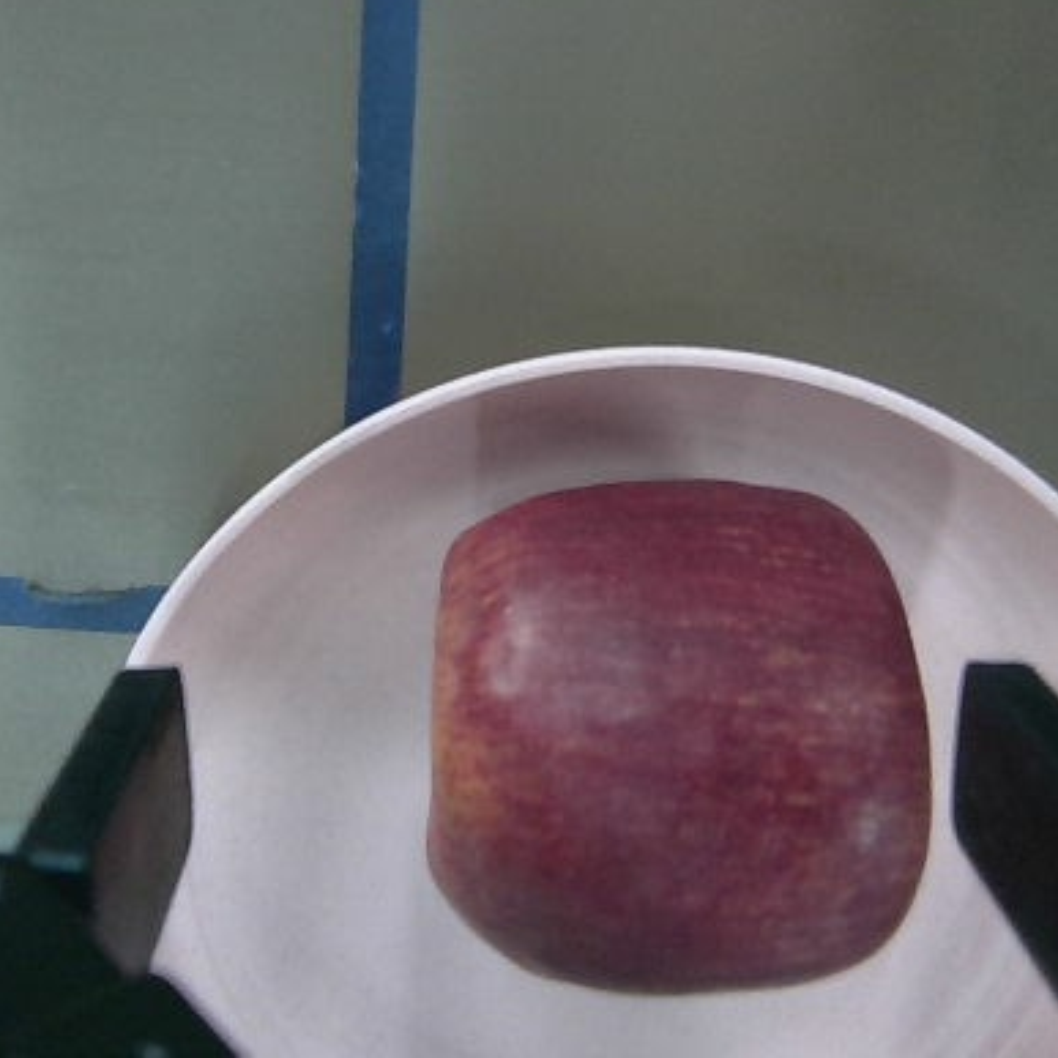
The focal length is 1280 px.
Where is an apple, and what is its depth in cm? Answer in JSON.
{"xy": [682, 783], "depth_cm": 16.1}
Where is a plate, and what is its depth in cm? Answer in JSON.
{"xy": [310, 936], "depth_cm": 24.6}
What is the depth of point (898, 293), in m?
0.23
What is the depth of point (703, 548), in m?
0.18
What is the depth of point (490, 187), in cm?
22.3
